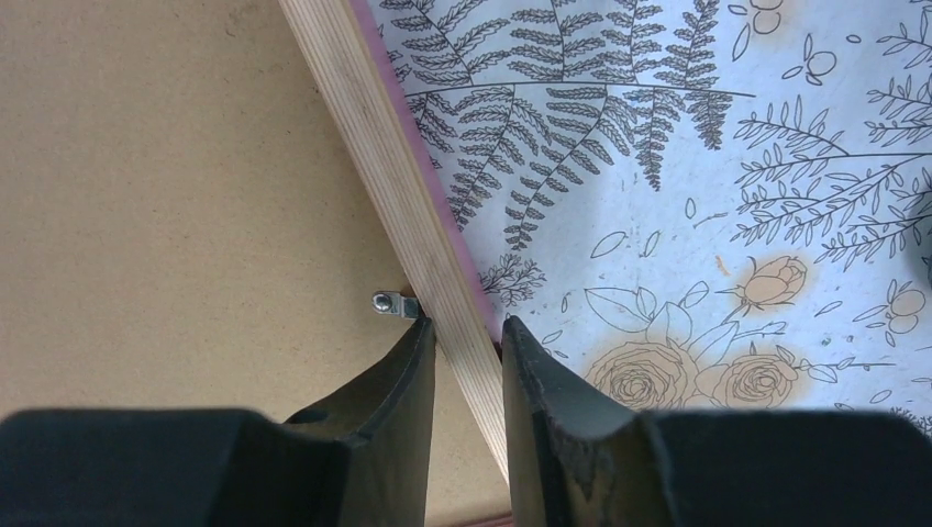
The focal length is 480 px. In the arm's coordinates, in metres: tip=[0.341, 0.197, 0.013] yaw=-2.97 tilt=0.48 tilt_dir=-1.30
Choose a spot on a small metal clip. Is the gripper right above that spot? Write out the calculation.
Small metal clip: pixel (389, 304)
Spot straight below the gripper: (467, 327)
Gap right in the image: about -0.025 m
Gap up in the image: about 0.005 m
Image right, in the arm's axes = (cos(yaw), sin(yaw)) = (cos(-2.97), sin(-2.97)) = (-0.985, -0.171)
Image up, in the arm's axes = (-sin(yaw), cos(yaw)) = (0.171, -0.985)
Move = gap right * image right + gap up * image up = -0.025 * (-0.985, -0.171) + 0.005 * (0.171, -0.985) = (0.025, -0.001) m
New position = tip + move = (0.341, 0.197) + (0.025, -0.001) = (0.366, 0.196) m
Length of the move = sqrt(0.025^2 + (-0.001)^2) = 0.025 m
Lined up (within 0.02 m)? 0.025 >= 0.02, so no
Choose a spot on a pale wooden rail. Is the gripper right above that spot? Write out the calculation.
Pale wooden rail: pixel (347, 99)
Spot straight below the gripper: (467, 327)
Gap right in the image: about -0.030 m
Gap up in the image: about 0.068 m
Image right, in the arm's axes = (cos(yaw), sin(yaw)) = (cos(-2.97), sin(-2.97)) = (-0.985, -0.171)
Image up, in the arm's axes = (-sin(yaw), cos(yaw)) = (0.171, -0.985)
Move = gap right * image right + gap up * image up = -0.030 * (-0.985, -0.171) + 0.068 * (0.171, -0.985) = (0.041, -0.062) m
New position = tip + move = (0.341, 0.197) + (0.041, -0.062) = (0.382, 0.135) m
Length of the move = sqrt(0.041^2 + (-0.062)^2) = 0.074 m
Lined up (within 0.02 m)? 0.074 >= 0.02, so no
